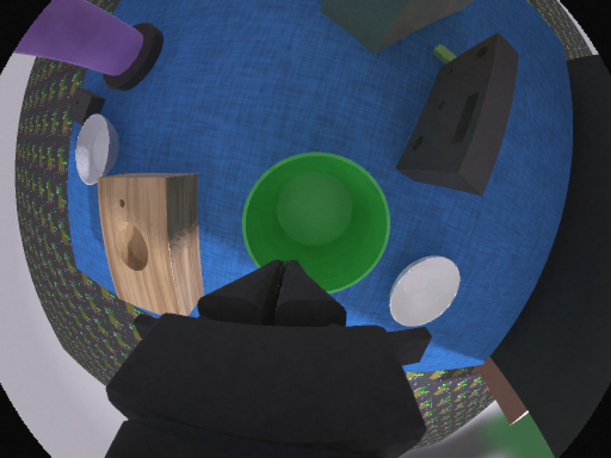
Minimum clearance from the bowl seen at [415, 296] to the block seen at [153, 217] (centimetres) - 19.1 centimeters
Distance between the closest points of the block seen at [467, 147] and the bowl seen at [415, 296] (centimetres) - 6.5 centimeters
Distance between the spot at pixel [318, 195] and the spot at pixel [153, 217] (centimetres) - 13.7 centimeters
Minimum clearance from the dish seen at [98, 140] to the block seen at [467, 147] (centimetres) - 28.7 centimeters
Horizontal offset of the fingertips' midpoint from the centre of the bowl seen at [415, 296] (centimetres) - 14.2 centimeters
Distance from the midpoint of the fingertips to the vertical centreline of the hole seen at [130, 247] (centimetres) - 14.8 centimeters
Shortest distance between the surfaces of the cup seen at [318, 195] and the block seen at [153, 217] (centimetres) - 6.9 centimeters
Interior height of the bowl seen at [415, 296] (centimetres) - 2.7 centimeters
